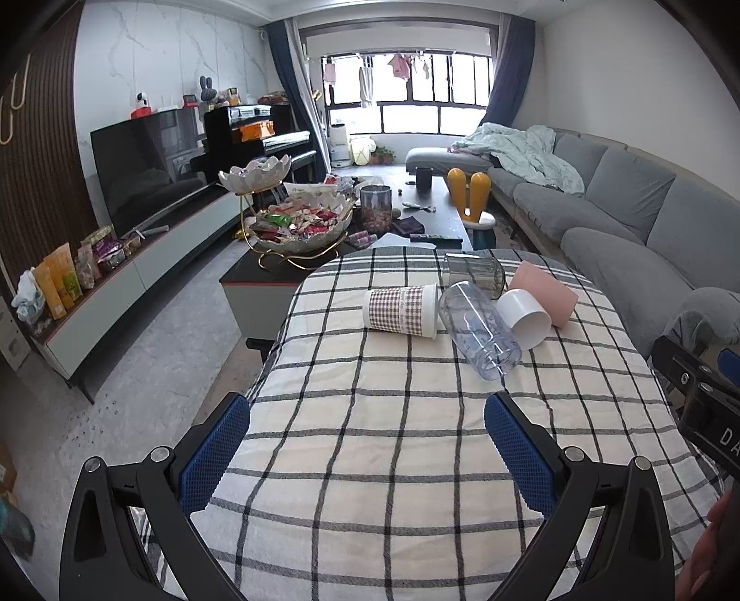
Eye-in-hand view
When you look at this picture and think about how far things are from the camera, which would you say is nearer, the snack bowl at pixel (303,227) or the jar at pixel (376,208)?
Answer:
snack bowl
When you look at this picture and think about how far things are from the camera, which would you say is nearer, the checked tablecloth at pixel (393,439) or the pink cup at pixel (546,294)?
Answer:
checked tablecloth
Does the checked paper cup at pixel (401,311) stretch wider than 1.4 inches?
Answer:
yes
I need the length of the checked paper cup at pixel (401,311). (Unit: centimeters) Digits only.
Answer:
9.8
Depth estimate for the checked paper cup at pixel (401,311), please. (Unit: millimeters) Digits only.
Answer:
347
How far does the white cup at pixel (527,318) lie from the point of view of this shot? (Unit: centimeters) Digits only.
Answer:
31.2
